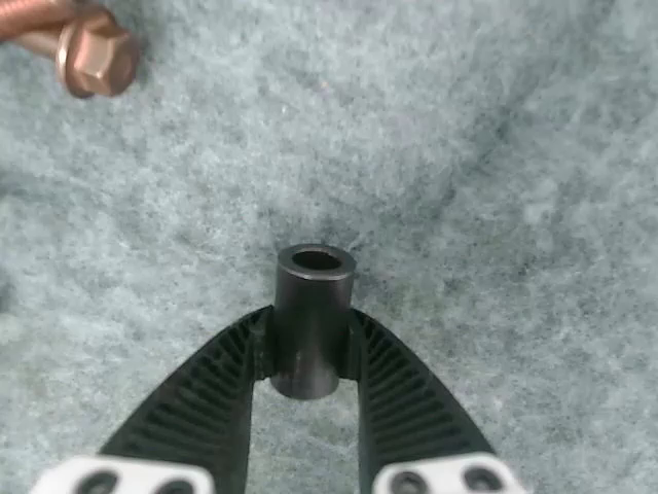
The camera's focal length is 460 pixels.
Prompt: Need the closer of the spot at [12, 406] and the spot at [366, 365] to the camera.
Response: The spot at [366, 365] is closest.

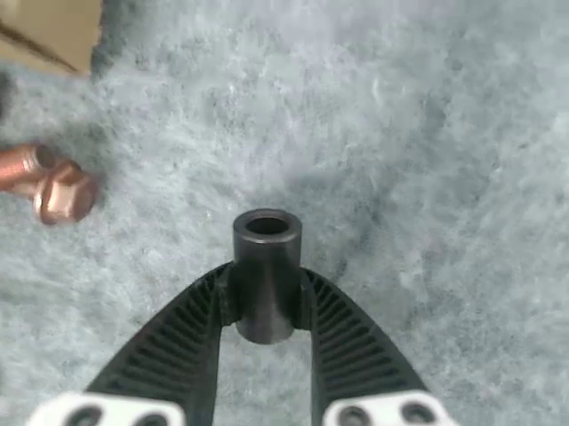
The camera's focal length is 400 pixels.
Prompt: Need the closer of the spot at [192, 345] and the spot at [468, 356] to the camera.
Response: The spot at [192, 345] is closest.

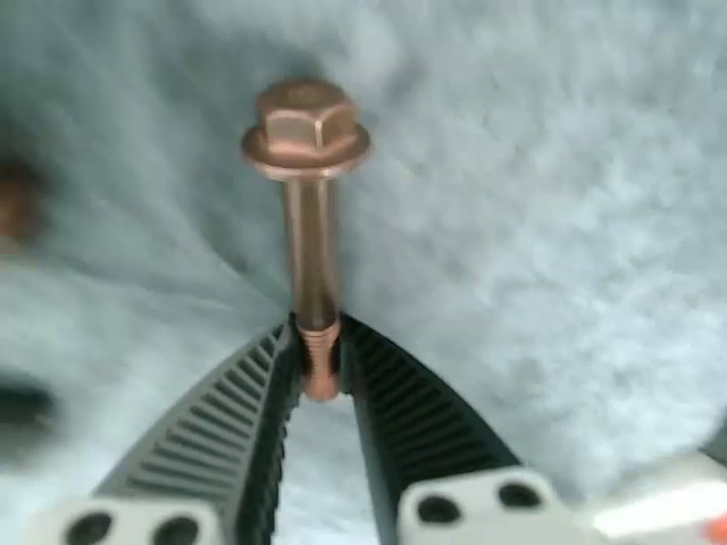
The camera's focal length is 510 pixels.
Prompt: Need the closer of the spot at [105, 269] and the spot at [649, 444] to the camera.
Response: The spot at [105, 269] is closest.

